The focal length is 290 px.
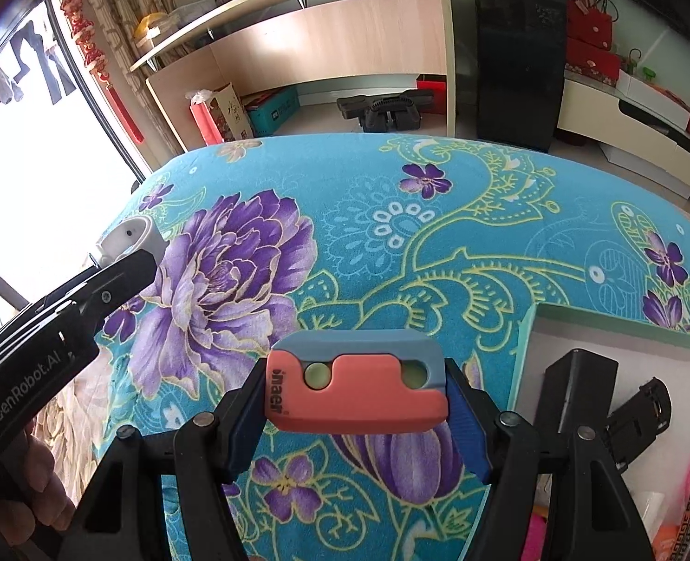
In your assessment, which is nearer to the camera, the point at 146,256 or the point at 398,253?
the point at 146,256

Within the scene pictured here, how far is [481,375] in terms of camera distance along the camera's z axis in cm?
14.0

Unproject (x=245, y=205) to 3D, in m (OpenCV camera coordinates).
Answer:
(-0.099, -0.075, 0.264)

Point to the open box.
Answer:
(634, 342)

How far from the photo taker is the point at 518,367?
0.118 m

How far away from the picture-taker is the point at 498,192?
0.655 feet

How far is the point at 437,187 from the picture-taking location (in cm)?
21.5

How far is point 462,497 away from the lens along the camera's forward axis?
0.344 feet

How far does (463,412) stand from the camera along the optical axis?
0.267 feet

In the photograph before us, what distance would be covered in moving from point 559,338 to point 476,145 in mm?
200

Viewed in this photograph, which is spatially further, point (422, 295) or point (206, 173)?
point (206, 173)

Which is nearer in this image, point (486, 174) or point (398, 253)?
point (398, 253)

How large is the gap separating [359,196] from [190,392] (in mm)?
200

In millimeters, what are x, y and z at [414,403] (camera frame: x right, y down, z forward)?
(25, 44, 93)

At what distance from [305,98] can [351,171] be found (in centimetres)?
154.2

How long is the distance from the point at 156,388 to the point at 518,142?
1.285 m

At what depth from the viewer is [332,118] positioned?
1268mm

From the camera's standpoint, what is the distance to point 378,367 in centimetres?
10.1

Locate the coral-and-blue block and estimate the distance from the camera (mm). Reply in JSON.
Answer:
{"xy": [357, 379], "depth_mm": 99}
